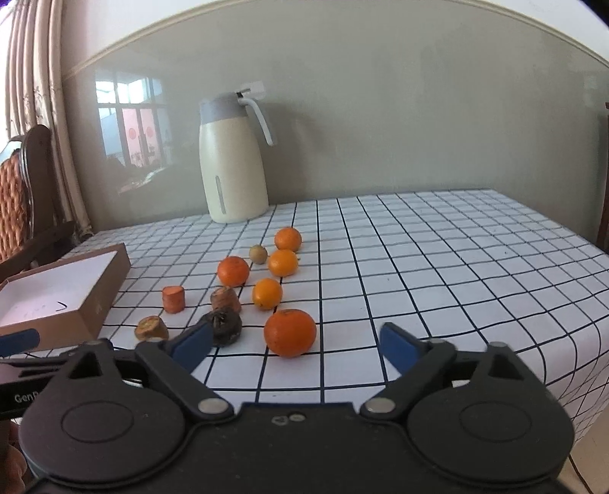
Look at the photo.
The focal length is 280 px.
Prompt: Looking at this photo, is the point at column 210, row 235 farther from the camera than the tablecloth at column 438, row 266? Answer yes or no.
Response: yes

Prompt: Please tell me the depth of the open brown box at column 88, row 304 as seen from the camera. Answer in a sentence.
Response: That's 26.2cm.

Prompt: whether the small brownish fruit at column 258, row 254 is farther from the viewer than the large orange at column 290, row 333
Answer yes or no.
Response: yes

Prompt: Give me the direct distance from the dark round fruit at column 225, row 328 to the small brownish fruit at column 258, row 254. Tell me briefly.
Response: Around 15.9cm.

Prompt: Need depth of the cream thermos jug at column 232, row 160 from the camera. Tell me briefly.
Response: Looks like 52.9cm.

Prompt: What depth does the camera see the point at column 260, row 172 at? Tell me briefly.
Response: Somewhere near 57.7cm.

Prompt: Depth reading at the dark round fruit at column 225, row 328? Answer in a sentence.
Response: The depth is 24.1cm.

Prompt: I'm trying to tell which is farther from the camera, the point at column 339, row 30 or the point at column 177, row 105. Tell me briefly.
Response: Farther: the point at column 177, row 105

